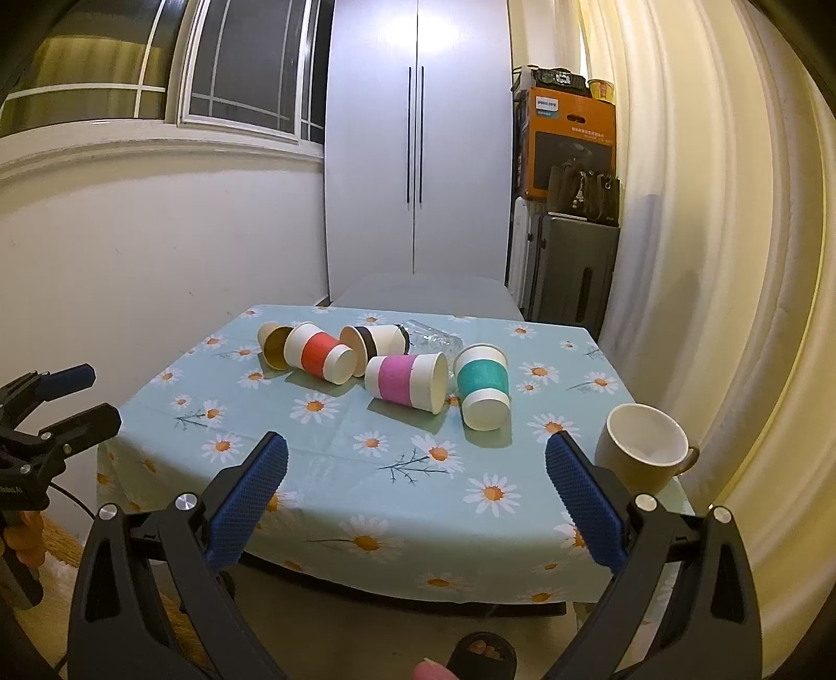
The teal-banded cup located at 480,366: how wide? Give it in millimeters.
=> 59
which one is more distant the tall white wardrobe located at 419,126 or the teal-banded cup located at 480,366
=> tall white wardrobe
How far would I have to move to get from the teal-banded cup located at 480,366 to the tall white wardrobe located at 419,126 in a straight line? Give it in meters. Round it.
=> 1.52
